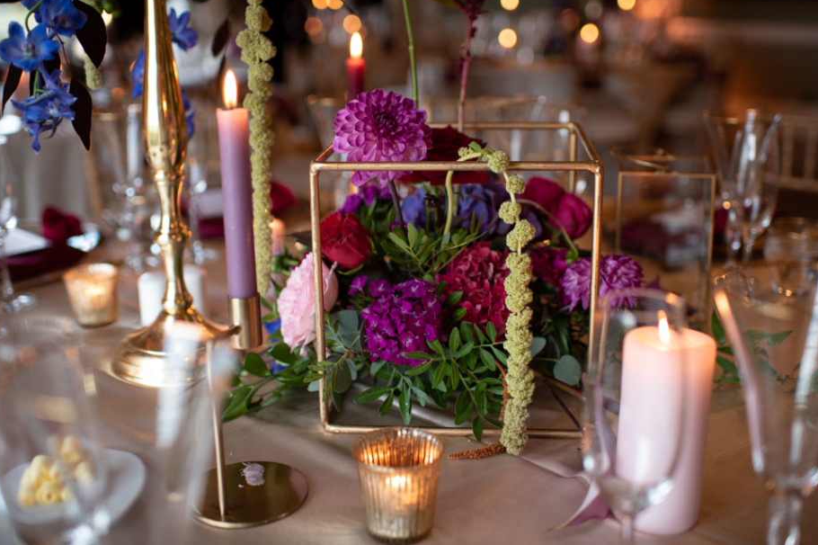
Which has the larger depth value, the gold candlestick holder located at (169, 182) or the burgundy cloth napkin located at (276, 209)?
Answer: The burgundy cloth napkin
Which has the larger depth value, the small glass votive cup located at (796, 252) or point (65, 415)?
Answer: The small glass votive cup located at (796, 252)
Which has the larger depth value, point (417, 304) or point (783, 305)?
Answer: Point (417, 304)
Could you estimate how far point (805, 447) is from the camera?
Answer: 33.0 inches
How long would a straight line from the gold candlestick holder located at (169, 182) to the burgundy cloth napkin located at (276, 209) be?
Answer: 15.5 inches
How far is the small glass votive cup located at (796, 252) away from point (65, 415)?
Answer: 32.4 inches
